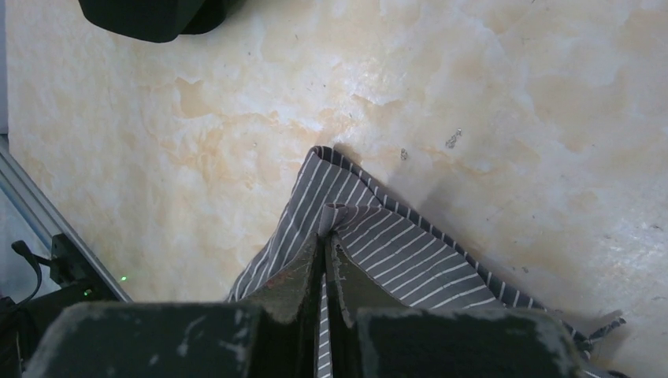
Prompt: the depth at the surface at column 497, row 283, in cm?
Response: That's 15.9 cm.

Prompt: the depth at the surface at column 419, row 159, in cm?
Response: That's 17.0 cm.

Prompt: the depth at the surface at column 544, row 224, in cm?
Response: That's 14.7 cm.

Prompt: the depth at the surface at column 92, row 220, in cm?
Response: That's 37.4 cm.

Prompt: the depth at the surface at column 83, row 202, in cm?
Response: That's 37.7 cm.

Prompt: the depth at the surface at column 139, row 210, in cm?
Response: That's 31.8 cm.

